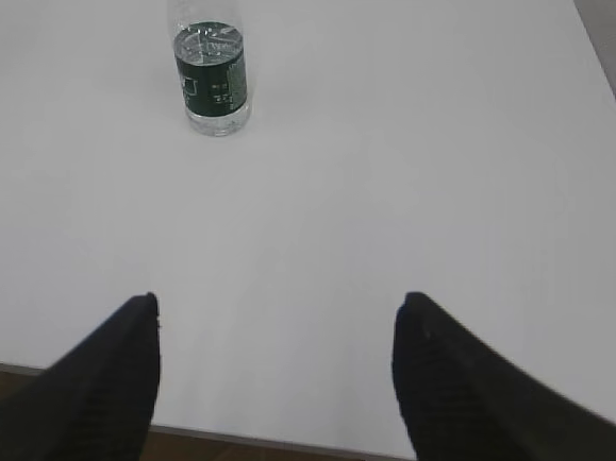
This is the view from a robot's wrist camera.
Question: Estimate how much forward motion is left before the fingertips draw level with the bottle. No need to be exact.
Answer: 308mm

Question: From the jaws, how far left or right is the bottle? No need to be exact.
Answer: Left: 42mm

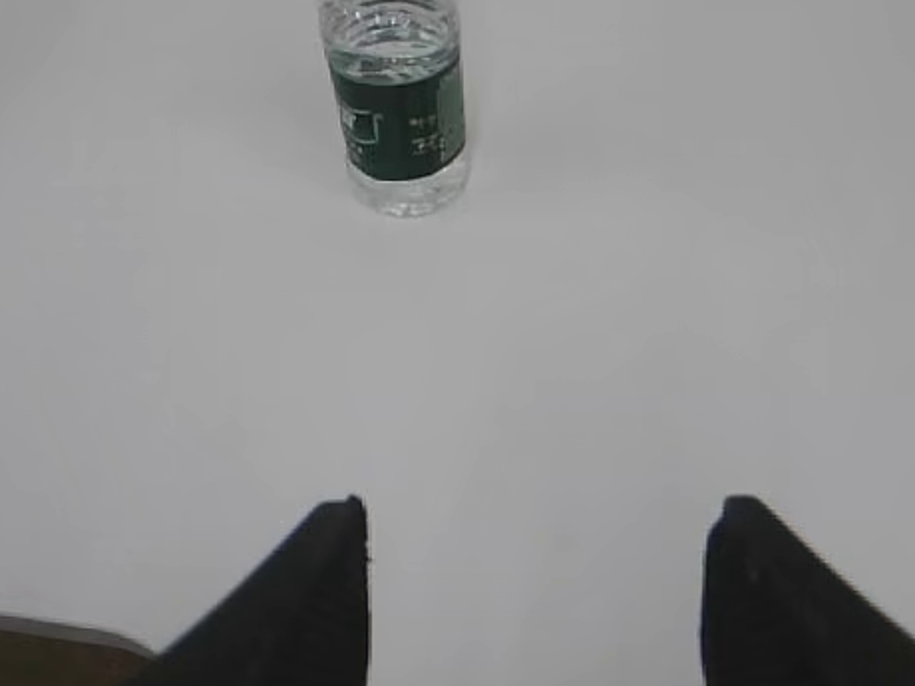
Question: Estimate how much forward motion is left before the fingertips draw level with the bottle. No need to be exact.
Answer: 313mm

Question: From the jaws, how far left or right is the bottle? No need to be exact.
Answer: Left: 51mm

